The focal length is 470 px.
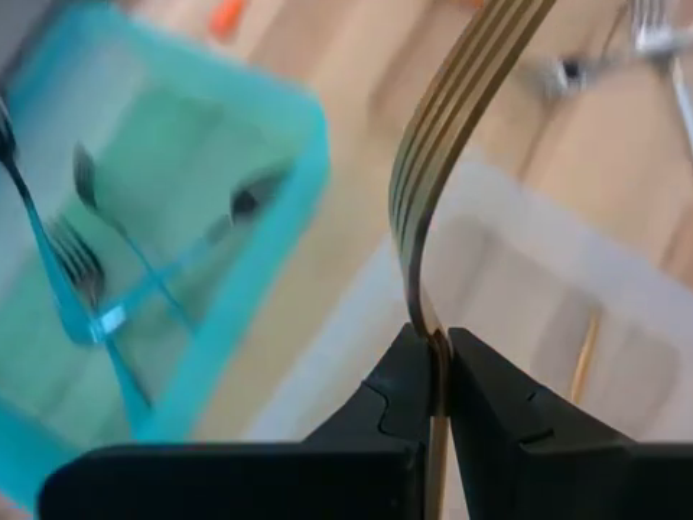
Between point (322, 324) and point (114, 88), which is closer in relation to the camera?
point (322, 324)

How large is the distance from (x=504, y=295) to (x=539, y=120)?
0.400ft

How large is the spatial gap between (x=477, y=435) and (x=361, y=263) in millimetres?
234

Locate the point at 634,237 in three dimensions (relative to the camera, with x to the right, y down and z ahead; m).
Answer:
(0.181, -0.014, 0.276)

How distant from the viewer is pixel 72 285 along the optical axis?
33.2 centimetres

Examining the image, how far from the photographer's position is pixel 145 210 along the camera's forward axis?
34.1 cm

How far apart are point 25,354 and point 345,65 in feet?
0.964

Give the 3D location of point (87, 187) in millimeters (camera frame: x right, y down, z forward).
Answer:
(-181, -51, 348)

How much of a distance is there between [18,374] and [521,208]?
34.9 cm

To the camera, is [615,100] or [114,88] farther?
[114,88]

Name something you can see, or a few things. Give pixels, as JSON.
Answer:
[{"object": "gold fork", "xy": [438, 188]}]

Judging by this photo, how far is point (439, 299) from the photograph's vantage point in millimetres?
292

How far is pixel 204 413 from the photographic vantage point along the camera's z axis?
30.4 cm

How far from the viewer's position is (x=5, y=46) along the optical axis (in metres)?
0.383

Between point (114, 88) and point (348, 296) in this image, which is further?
point (114, 88)

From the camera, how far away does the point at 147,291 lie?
1.069 feet

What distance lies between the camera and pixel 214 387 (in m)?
0.306

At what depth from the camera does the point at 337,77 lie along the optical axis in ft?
1.111
